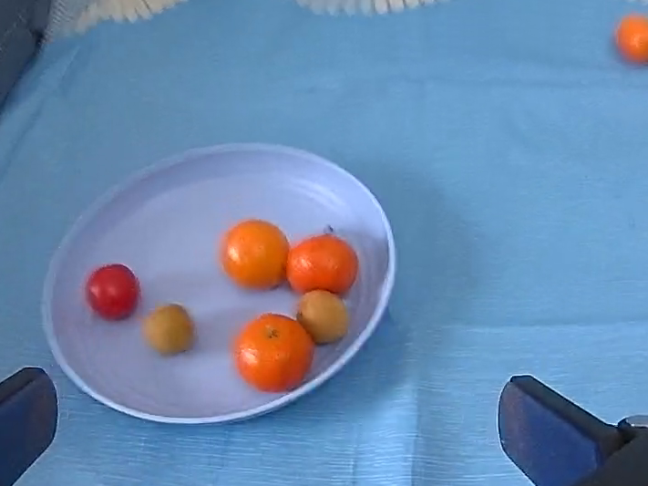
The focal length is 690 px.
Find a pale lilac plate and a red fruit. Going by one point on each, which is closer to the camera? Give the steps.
Pale lilac plate: pixel (196, 181), depth ≈ 43.5 cm
Red fruit: pixel (114, 291), depth ≈ 36.9 cm
Comparison: 36.9 < 43.5
Closer: red fruit
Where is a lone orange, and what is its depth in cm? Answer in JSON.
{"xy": [640, 37], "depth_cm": 44.2}
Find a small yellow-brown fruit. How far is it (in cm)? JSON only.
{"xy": [169, 329], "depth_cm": 34.7}
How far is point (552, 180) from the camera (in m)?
0.40
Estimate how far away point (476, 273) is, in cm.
36.0
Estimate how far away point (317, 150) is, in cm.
45.5
